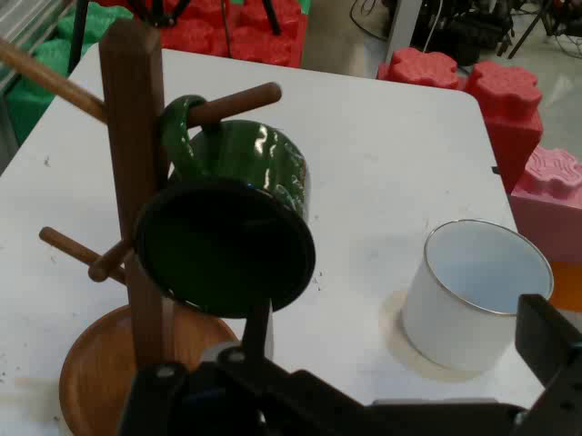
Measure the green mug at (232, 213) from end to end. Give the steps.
True size ~ 10.2 cm
Opposite edges: (210, 313), (253, 121)
Apparent size = sqrt((253 - 210)**2 + (313 - 121)**2) = 197 px
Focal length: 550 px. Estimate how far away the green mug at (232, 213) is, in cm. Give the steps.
Depth = focal length * true size / apparent size = 550 * 10.2 / 197 = 28.5 cm
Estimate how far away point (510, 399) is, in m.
0.480
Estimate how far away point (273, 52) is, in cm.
102.5
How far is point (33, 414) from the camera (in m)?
0.427
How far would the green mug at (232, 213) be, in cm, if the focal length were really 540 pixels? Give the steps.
Depth = focal length * true size / apparent size = 540 * 10.2 / 197 = 28.0 cm
